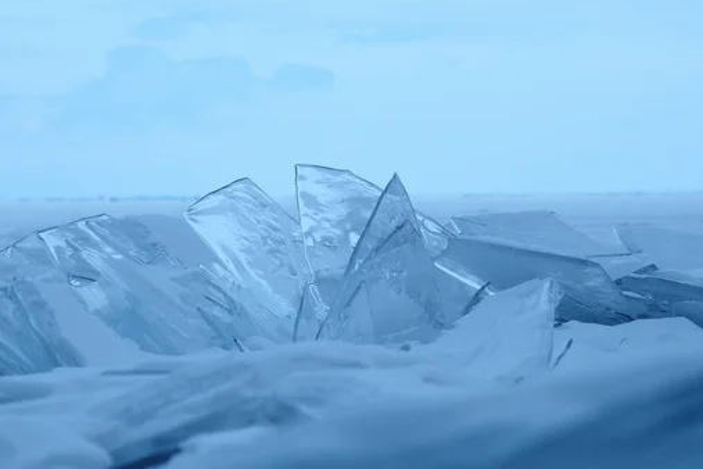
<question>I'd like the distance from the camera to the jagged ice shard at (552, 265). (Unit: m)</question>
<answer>3.98 m.</answer>
